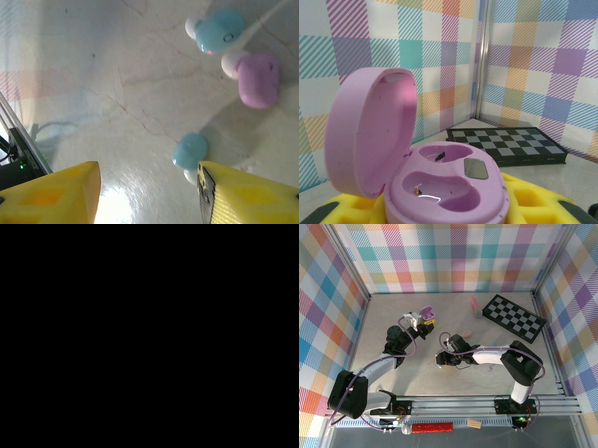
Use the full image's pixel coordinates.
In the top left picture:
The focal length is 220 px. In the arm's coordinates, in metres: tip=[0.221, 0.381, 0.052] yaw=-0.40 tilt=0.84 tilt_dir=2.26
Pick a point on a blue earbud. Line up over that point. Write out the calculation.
Blue earbud: at (190, 151)
Spot straight below the gripper: (186, 153)
Error right in the image ≈ 0.001 m
Error up in the image ≈ 0.000 m
Image right, in the arm's axes = (cos(yaw), sin(yaw)) = (cos(-0.40), sin(-0.40)) = (0.921, -0.389)
Image up, in the arm's axes = (-sin(yaw), cos(yaw)) = (0.389, 0.921)
Move = error right * image right + error up * image up = 0.001 * (0.921, -0.389) + 0.000 * (0.389, 0.921) = (0.001, 0.000) m
New position = tip + move = (0.221, 0.381) + (0.001, 0.000) = (0.222, 0.381) m
Length of the move = sqrt(0.001^2 + 0.000^2) = 0.001 m
Lined up before the move (within 0.02 m)? 0.001 < 0.02, so yes
